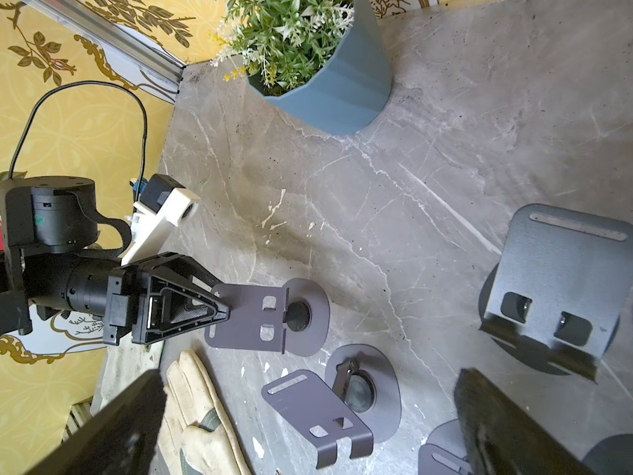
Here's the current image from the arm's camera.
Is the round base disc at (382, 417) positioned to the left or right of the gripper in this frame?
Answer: For the round base disc at (382, 417), it's right.
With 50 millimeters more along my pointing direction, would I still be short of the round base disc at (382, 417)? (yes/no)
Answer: yes
